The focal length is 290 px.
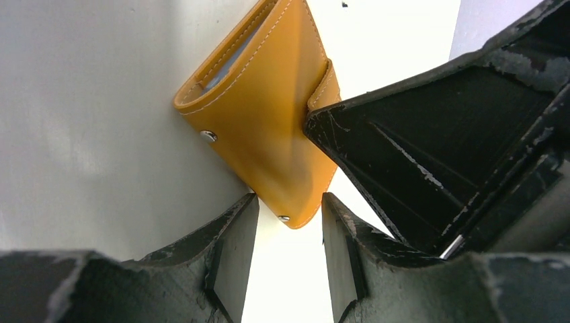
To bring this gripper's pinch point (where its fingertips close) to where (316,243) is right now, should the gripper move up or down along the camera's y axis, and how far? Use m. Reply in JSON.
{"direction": "down", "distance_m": 0.042}

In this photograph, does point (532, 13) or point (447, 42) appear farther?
point (447, 42)

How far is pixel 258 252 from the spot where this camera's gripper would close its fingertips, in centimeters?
3.8

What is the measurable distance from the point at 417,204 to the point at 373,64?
154 mm

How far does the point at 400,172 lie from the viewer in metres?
0.10

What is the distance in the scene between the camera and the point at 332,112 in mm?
127

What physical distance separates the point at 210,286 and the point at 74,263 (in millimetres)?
43

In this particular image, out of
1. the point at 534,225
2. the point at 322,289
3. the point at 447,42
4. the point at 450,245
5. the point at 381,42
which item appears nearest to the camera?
the point at 534,225

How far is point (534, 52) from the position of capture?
0.219ft

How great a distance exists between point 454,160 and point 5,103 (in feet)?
0.39

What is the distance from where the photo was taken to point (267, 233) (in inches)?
6.55

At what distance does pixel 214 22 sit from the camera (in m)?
0.10

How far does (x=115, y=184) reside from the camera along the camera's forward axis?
0.09 metres

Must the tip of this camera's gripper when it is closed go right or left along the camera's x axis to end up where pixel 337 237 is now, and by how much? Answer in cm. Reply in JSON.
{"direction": "right", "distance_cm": 1.8}

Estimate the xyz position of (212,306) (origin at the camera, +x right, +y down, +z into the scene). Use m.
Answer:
(-0.019, 0.036, 0.073)

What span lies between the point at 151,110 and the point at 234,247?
0.175ft

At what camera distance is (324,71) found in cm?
15.2

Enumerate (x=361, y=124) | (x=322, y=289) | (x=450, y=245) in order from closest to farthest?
(x=450, y=245), (x=361, y=124), (x=322, y=289)

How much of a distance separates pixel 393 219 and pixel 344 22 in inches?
5.06

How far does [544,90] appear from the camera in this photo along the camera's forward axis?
0.221 feet

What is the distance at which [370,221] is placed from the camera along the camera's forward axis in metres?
0.30

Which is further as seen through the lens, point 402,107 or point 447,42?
point 447,42

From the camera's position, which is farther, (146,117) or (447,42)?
(447,42)

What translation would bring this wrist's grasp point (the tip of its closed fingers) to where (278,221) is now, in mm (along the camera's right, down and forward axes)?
(-5, 17, 24)

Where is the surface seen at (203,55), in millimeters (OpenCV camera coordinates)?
(-31, -39, 105)

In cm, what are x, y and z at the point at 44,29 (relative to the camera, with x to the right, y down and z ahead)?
(-6.1, -3.3, 7.1)

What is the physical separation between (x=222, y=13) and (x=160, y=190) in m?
0.07
